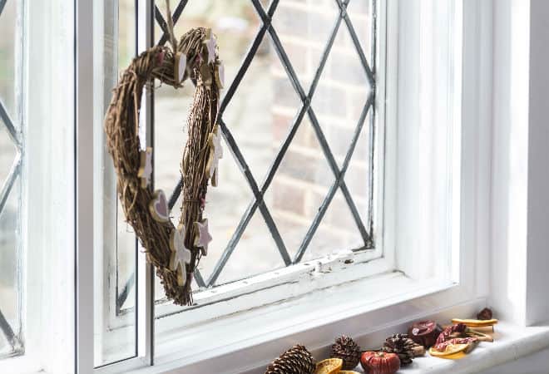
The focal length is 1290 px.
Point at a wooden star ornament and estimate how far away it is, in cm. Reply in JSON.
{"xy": [179, 254], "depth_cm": 144.9}
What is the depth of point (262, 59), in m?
1.73
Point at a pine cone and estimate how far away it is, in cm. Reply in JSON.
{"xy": [403, 347], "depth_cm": 168.6}
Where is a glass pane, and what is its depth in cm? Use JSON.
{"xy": [341, 94], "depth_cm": 182.0}
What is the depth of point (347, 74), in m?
1.82
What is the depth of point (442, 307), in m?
1.83
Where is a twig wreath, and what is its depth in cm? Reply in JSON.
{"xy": [195, 158], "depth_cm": 148.9}
